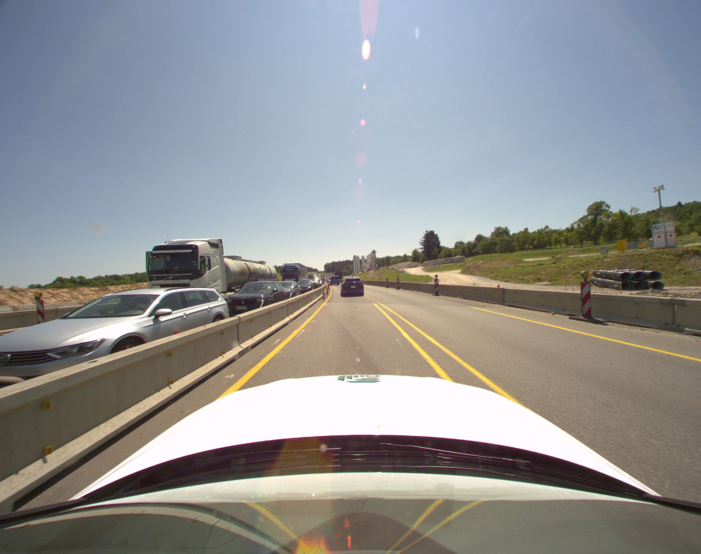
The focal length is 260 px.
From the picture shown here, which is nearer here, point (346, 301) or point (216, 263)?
point (216, 263)

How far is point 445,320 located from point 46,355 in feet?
29.1

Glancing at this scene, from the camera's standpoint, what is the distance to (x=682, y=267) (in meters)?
22.6

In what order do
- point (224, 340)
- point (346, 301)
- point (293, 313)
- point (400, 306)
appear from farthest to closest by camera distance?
1. point (346, 301)
2. point (400, 306)
3. point (293, 313)
4. point (224, 340)

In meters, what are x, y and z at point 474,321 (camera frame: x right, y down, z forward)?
(3.72, 1.43, 8.21)

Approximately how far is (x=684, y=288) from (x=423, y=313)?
22.0 metres

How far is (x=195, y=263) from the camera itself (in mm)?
14453

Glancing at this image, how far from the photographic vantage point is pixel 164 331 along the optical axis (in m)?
5.07

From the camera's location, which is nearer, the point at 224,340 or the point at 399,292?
the point at 224,340

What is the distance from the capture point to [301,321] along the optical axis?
9.67 metres

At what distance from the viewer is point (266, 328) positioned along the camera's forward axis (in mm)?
7186

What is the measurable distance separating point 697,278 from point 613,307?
23138 millimetres

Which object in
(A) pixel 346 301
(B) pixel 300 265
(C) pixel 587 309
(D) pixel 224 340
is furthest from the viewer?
(B) pixel 300 265

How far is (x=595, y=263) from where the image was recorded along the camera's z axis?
28.9 meters

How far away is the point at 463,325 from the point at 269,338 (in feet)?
18.2

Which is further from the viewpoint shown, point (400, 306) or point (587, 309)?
point (400, 306)

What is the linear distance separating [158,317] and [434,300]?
13.2 metres

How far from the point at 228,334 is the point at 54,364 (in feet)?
7.22

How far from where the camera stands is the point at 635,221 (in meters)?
67.3

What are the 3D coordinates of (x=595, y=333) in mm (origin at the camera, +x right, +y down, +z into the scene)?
(5687, 1363, 6212)

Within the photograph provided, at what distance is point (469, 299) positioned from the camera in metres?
14.8

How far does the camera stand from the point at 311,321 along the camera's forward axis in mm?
9524

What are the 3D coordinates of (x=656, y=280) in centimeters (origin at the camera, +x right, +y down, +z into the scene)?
(2564, 47, 2234)
